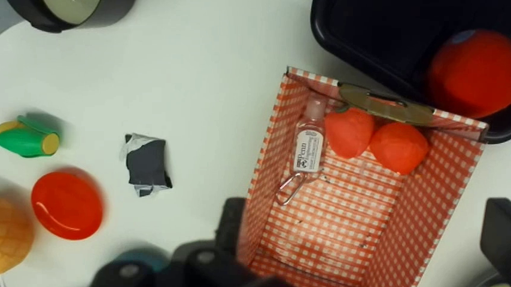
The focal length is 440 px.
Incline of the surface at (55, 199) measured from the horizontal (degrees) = 11
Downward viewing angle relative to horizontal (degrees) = 70
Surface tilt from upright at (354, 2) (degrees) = 87
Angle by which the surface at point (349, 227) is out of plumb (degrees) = 87
